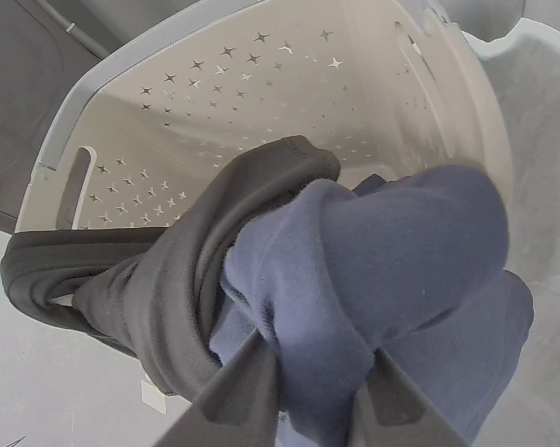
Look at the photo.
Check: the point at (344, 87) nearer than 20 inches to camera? Yes.
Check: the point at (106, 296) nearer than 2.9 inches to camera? No.
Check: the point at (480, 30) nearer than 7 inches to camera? No.
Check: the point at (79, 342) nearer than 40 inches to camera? Yes.
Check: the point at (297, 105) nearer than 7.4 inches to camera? No.
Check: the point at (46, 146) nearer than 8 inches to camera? No.
